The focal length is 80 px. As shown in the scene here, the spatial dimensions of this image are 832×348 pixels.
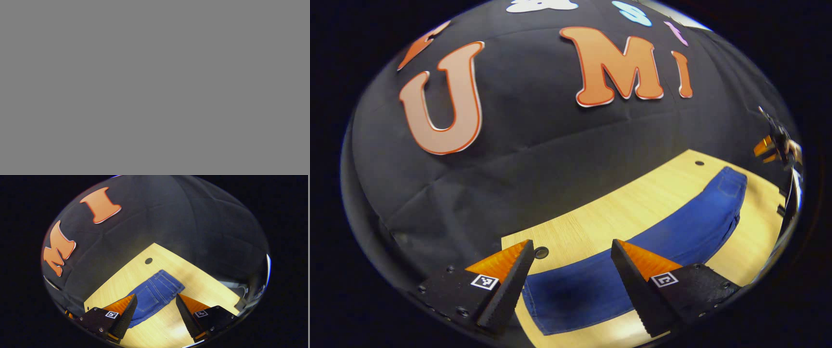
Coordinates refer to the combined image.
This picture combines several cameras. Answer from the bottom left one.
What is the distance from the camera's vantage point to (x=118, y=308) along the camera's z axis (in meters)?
0.08

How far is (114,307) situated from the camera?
0.08 metres

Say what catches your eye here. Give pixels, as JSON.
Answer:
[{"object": "back pocket", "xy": [145, 299]}]
